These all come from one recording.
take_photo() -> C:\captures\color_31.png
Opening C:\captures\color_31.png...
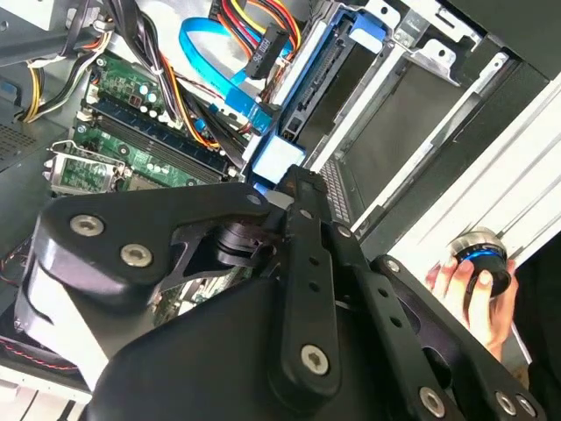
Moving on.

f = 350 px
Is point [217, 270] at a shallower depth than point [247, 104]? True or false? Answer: True
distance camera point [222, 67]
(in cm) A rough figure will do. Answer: 33 cm
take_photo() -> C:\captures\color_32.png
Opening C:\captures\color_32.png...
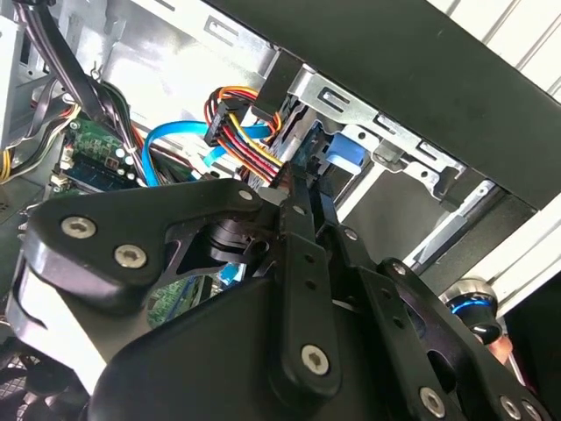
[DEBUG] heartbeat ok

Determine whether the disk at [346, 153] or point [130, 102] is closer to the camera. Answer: The disk at [346, 153]
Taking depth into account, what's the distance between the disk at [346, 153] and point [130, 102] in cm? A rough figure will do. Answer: 23 cm
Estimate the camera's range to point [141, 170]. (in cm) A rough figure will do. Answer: 26 cm
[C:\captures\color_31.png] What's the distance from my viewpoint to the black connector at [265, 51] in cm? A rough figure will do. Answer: 15 cm
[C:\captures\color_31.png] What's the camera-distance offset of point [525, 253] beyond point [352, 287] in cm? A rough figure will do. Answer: 33 cm
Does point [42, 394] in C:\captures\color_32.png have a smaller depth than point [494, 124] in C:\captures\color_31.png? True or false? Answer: False
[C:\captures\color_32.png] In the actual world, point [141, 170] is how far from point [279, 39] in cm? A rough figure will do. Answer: 18 cm
